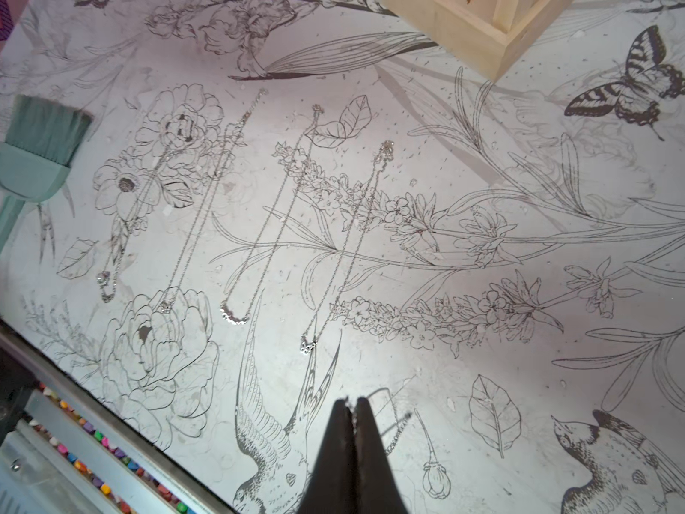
How far away from the viewer does the surface at x=536, y=436 sit? A rough figure will do. Write numbers in words.
=> Twenty centimetres
Which lies at the greater depth: the teal brush seen at x=39, y=147 or the surface at x=61, y=356?
=> The teal brush seen at x=39, y=147
How far is the surface at x=129, y=54 from me, looking through this camera? A rough figure will do. Write numbers in words.
=> Thirty-six centimetres
The surface at x=35, y=384 or the surface at x=637, y=128: which one is nearer the camera?
=> The surface at x=637, y=128
The surface at x=457, y=339 closer than 10 centimetres to the lens?
=> Nope
